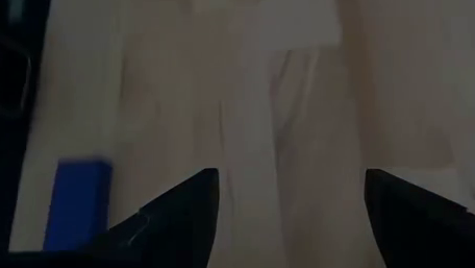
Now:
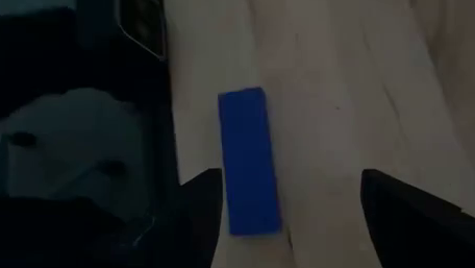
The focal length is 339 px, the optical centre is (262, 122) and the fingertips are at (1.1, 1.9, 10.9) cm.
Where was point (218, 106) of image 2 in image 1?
[55, 177]
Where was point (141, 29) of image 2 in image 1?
out of view
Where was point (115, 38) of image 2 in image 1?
out of view
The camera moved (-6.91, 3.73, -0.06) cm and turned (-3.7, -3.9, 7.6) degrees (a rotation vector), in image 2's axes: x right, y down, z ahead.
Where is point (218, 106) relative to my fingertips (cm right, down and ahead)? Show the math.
In image 1: (55, 177)
Lens distortion: small
Without the rotation = (55, 177) rotated by (3.7, 3.9, -7.6) degrees = (94, 177)
Shift in x = 94 − 218 = -124 px
Pixels from centre = 94 − 262 = -168 px
Depth = (focal length × move right − pixels from centre × move ahead) / shift = (339 × (-6.91) − (-168) × (-0.06)) / (-124) = (-2342.49 − 10.08) / (-124) = -2352.57 / (-124) = 19.0 cm
Right of the camera = (x − centre x) × depth / focal length = (218 − 262) × 19.0 / 339 = -2.5 cm
Down from the camera = (y − centre y) × depth / focal length = (106 − 122) × 19.0 / 339 = -0.9 cm
Offset = (right, down, depth) − fingertips = (-2.5, -0.9, 19.0) − (1.1, 1.9, 10.9) = (-3.6, -2.8, 8.1) cm
Would closing now pinch that exact spot? no
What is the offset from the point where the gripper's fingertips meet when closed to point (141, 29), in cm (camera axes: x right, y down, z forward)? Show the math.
In image 1: out of view, so can't triangulate
Depth ≈ 18.9 cm
Right of the camera = (x − centre x) × depth / focal length = (141 − 262) × 18.9 / 339 = -6.7 cm
Down from the camera = (y − centre y) × depth / focal length = (29 − 122) × 18.9 / 339 = -5.2 cm
Offset = (right, down, depth) − fingertips = (-6.7, -5.2, 18.9) − (1.1, 1.9, 10.9) = (-7.8, -7.1, 8.0) cm
Would closing now pinch that exact spot? no
